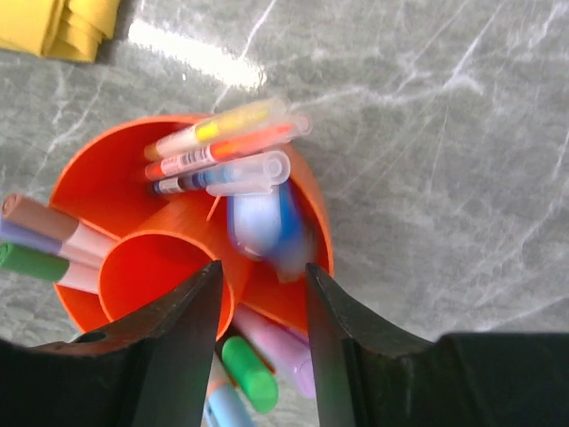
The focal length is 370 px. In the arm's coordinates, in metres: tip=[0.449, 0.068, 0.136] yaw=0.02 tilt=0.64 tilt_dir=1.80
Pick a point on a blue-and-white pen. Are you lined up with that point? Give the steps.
Blue-and-white pen: pixel (260, 224)
Where the gripper would land if lowered vertically: (269, 256)
Gap right in the image: about -0.002 m
Gap up in the image: about 0.016 m
Image right, in the arm's axes = (cos(yaw), sin(yaw)) = (cos(0.02), sin(0.02)) = (1.000, 0.020)
Image up, in the arm's axes = (-sin(yaw), cos(yaw)) = (-0.020, 1.000)
Move = gap right * image right + gap up * image up = -0.002 * (1.000, 0.020) + 0.016 * (-0.020, 1.000) = (-0.002, 0.016) m
Target = tip + move = (0.449, 0.068) + (-0.002, 0.016) = (0.447, 0.084) m
Length of the move = sqrt((-0.002)^2 + 0.016^2) = 0.016 m
Lined up (within 0.02 m)? 0.016 < 0.02, so yes
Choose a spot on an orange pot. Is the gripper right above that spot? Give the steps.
Orange pot: pixel (89, 179)
Where the gripper would land if lowered vertically: (269, 256)
Gap right in the image: about -0.095 m
Gap up in the image: about 0.031 m
Image right, in the arm's axes = (cos(yaw), sin(yaw)) = (cos(0.02), sin(0.02)) = (1.000, 0.020)
Image up, in the arm's axes = (-sin(yaw), cos(yaw)) = (-0.020, 1.000)
Move = gap right * image right + gap up * image up = -0.095 * (1.000, 0.020) + 0.031 * (-0.020, 1.000) = (-0.096, 0.029) m
Target = tip + move = (0.449, 0.068) + (-0.096, 0.029) = (0.353, 0.097) m
Length of the move = sqrt((-0.096)^2 + 0.029^2) = 0.100 m
Lined up (within 0.02 m)? 0.100 >= 0.02, so no
